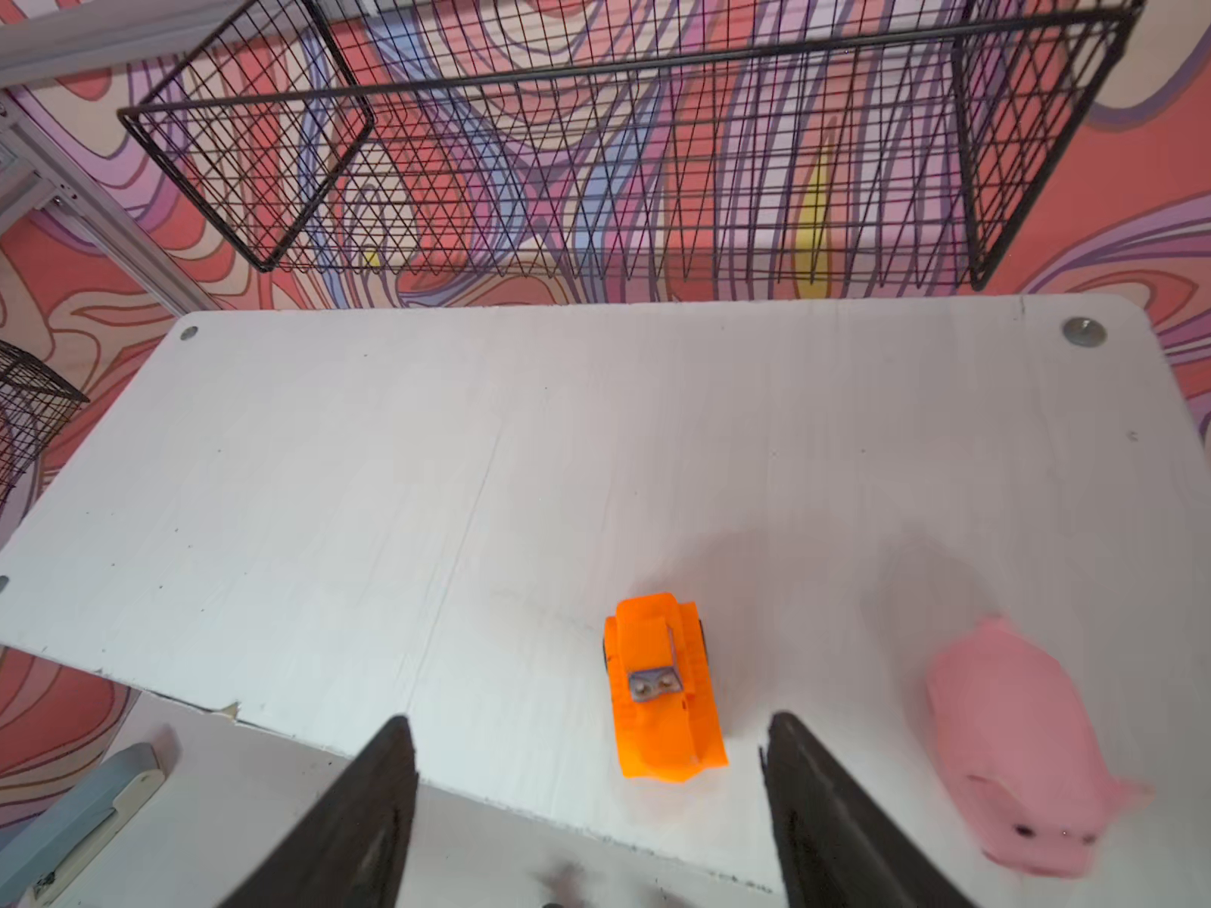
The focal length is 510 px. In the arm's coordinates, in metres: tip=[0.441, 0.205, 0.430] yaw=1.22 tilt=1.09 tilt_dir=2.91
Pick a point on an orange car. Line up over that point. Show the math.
Orange car: at (664, 707)
Spot straight below the gripper: (630, 774)
Offset right in the picture ≈ 0.011 m
Offset up in the picture ≈ 0.013 m
Picture right, in the arm's axes = (cos(yaw), sin(yaw)) = (cos(1.22), sin(1.22)) = (0.344, 0.939)
Picture up, in the arm's axes = (-sin(yaw), cos(yaw)) = (-0.939, 0.344)
Move = offset right * picture right + offset up * picture up = 0.011 * (0.344, 0.939) + 0.013 * (-0.939, 0.344) = (-0.008, 0.015) m
Goal = tip + move = (0.441, 0.205) + (-0.008, 0.015) = (0.433, 0.220) m
Distance to move = sqrt((-0.008)^2 + 0.015^2) = 0.017 m
Already lined up (within 0.02 m)? 0.017 < 0.02, so yes
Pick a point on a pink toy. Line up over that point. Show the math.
Pink toy: at (1037, 792)
Spot straight below the gripper: (630, 774)
Offset right in the picture ≈ 0.088 m
Offset up in the picture ≈ -0.005 m
Picture right, in the arm's axes = (cos(yaw), sin(yaw)) = (cos(1.22), sin(1.22)) = (0.344, 0.939)
Picture up, in the arm's axes = (-sin(yaw), cos(yaw)) = (-0.939, 0.344)
Move = offset right * picture right + offset up * picture up = 0.088 * (0.344, 0.939) + (-0.005) * (-0.939, 0.344) = (0.035, 0.081) m
Goal = tip + move = (0.441, 0.205) + (0.035, 0.081) = (0.476, 0.286) m
Distance to move = sqrt(0.035^2 + 0.081^2) = 0.088 m
Already lined up (within 0.02 m)? 0.088 >= 0.02, so no
